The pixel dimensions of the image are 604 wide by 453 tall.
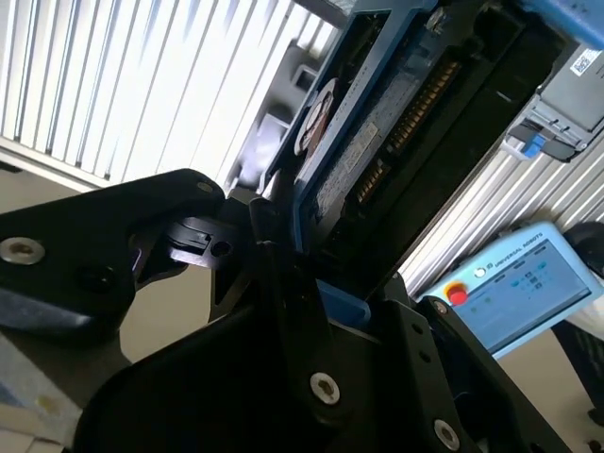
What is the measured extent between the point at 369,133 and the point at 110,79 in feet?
1.557

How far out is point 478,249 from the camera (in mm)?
605

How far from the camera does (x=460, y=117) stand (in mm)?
88

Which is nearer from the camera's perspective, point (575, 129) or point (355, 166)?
point (355, 166)

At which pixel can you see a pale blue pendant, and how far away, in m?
(514, 283), 0.601 m

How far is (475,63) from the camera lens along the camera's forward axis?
0.277ft

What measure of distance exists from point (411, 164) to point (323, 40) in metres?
0.415

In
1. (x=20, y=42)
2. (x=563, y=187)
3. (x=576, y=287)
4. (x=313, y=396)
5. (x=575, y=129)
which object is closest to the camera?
(x=313, y=396)

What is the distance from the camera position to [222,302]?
100mm

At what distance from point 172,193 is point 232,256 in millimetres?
24

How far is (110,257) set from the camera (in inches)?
2.75

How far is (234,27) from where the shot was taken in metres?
0.441

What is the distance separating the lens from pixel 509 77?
3.26 inches

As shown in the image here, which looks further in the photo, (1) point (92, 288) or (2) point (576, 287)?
(2) point (576, 287)

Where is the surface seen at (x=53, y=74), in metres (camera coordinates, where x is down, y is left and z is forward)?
(-0.195, 0.312, 0.462)

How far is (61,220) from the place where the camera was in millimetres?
72

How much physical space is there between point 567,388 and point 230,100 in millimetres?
2455

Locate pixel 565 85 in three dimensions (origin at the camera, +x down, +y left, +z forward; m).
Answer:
(-0.126, -0.230, 0.322)
